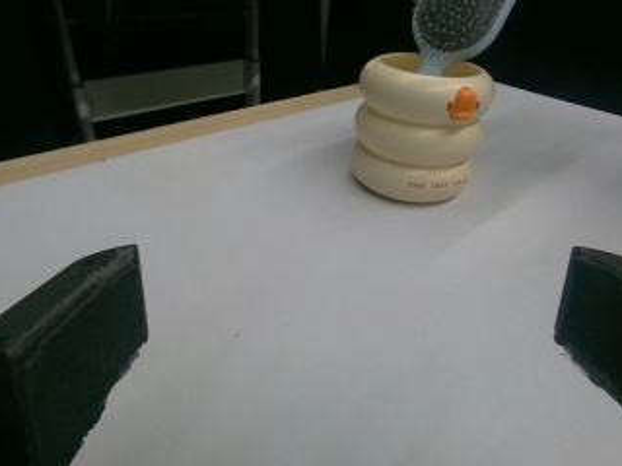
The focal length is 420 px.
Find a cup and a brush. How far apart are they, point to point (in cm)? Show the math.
Cup: pixel (422, 136), depth ≈ 30.6 cm
Brush: pixel (459, 24), depth ≈ 31.1 cm
Offset across the image ≈ 9.0 cm
Depth offset = 31.1 - 30.6 = 0.5 cm
Total distance = √(offset across the image² + depth offset²) = √(9.0² + 0.5²) = 9.0 cm
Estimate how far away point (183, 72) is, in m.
1.757
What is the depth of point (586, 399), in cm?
20.3
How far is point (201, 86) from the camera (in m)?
1.838
